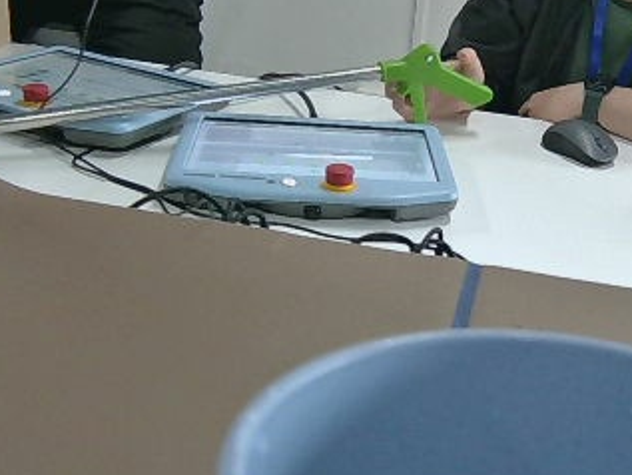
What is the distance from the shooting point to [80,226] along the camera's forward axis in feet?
2.149

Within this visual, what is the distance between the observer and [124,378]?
1.626 feet

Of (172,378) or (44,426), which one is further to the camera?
(172,378)

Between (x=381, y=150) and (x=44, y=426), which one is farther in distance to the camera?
(x=381, y=150)

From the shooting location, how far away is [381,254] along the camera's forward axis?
2.099 feet

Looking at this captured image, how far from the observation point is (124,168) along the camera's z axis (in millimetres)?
1015

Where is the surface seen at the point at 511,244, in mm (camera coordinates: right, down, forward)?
(195, 7, 905)

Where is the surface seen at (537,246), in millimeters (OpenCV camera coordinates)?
(221, 9, 904)

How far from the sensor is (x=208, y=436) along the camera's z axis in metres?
0.456

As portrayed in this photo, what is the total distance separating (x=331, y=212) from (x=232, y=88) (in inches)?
11.11

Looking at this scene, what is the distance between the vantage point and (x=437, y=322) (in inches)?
22.14

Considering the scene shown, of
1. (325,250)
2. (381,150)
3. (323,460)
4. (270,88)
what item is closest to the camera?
(323,460)

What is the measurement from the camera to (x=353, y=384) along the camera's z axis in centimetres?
16.7

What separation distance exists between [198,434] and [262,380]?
54mm

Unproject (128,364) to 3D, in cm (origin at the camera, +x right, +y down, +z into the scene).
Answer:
(-9.8, 6.7, 50.7)

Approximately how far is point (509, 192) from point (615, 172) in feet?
0.574

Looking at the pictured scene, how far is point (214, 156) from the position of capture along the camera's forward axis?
99.1 cm

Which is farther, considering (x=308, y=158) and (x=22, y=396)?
(x=308, y=158)

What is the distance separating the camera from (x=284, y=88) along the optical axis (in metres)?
1.131

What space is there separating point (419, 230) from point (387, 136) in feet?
0.646

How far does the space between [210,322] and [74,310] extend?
7.8 cm

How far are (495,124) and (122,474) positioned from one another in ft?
3.006

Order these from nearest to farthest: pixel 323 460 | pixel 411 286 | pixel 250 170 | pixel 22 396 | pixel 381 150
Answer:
1. pixel 323 460
2. pixel 22 396
3. pixel 411 286
4. pixel 250 170
5. pixel 381 150
